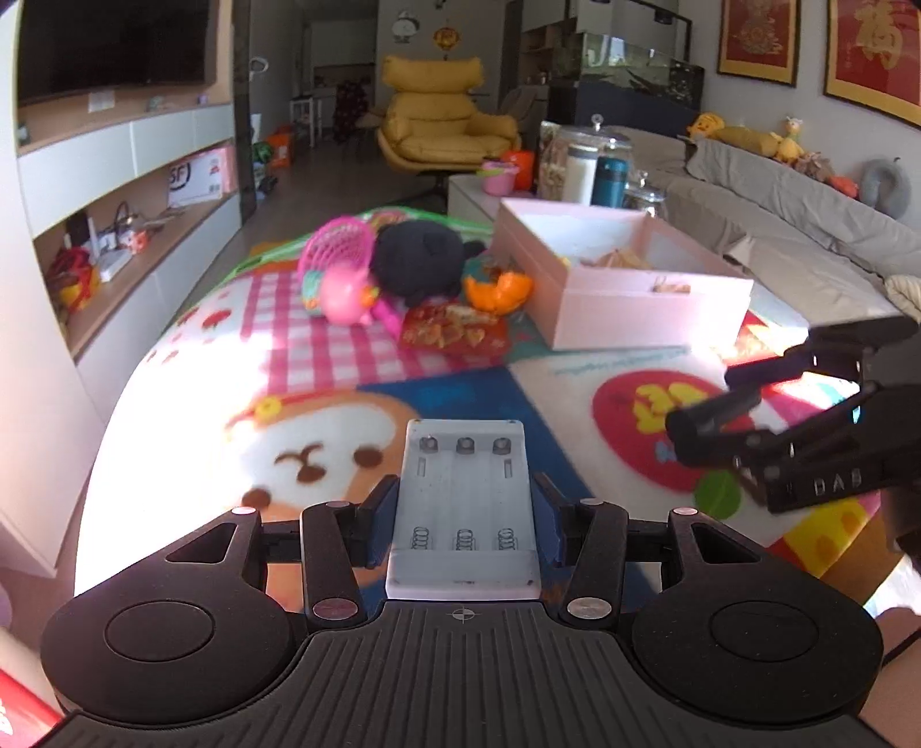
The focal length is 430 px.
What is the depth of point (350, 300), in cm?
30.2
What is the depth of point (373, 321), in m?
0.34
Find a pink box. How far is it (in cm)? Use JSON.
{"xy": [580, 307], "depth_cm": 30.1}
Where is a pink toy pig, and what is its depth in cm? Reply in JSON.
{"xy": [346, 289], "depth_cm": 30.0}
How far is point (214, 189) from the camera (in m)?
1.79
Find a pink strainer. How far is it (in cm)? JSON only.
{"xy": [346, 240], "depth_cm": 36.4}
